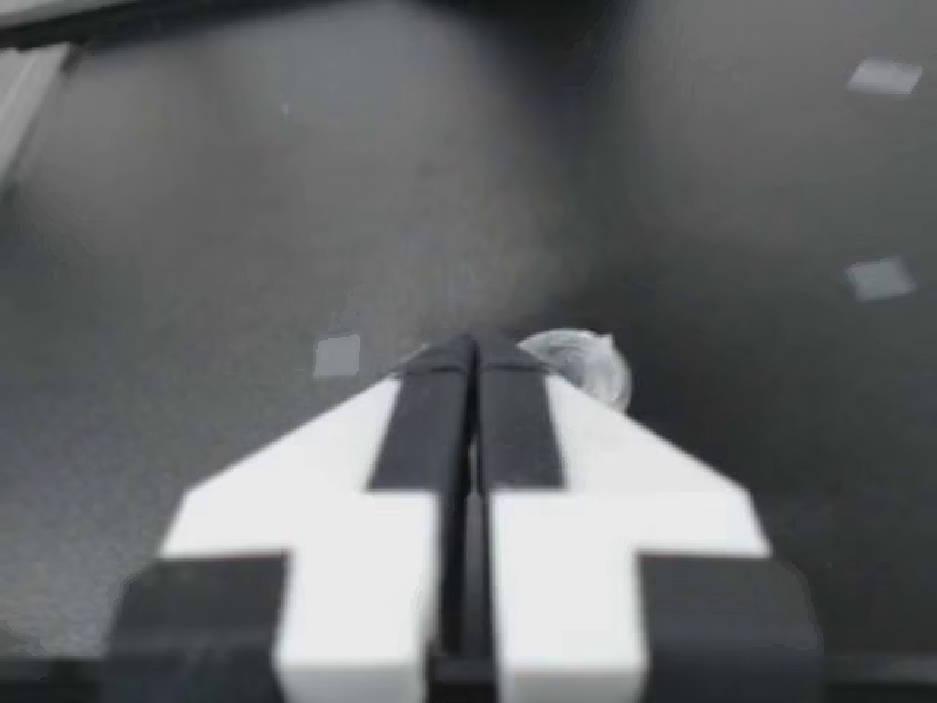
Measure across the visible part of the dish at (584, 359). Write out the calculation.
True size: about 3.8 cm
Opposite edges: (544, 331), (632, 385)
Apparent size = sqrt((632 - 544)^2 + (385 - 331)^2) = 103 px
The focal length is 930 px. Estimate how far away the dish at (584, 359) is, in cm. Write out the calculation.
Distance = focal length * true size / apparent size = 930 * 3.8 / 103 = 34.3 cm
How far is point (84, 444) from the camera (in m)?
0.381
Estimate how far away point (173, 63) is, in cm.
59.0
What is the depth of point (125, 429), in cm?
38.2
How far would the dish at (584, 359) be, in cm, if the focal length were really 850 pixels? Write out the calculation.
Distance = focal length * true size / apparent size = 850 * 3.8 / 103 = 31.4 cm
